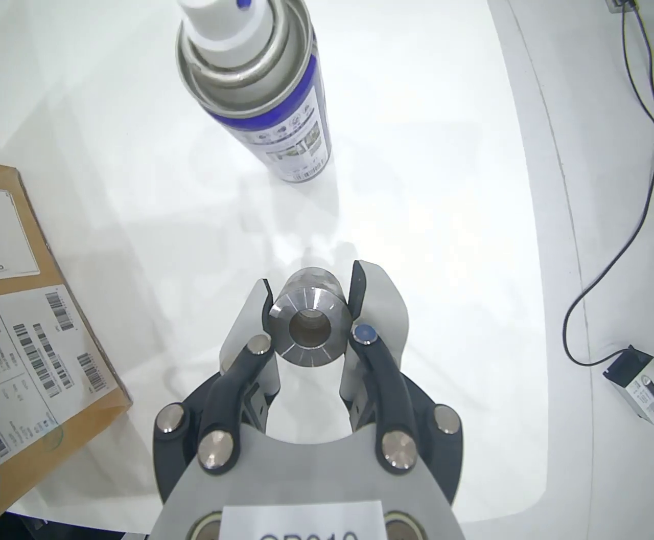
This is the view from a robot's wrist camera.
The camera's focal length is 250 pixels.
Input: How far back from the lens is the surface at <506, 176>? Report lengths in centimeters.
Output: It's 15.5 centimeters away.
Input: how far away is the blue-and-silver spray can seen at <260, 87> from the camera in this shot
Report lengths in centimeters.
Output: Somewhere near 7.3 centimeters.
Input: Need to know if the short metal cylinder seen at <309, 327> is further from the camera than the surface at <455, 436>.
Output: Yes.
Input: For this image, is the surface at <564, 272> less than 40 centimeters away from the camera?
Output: No.
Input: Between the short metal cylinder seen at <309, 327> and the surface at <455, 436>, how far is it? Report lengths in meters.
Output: I get 0.059 meters.
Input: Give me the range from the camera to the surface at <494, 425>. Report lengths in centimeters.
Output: About 18.0 centimeters.
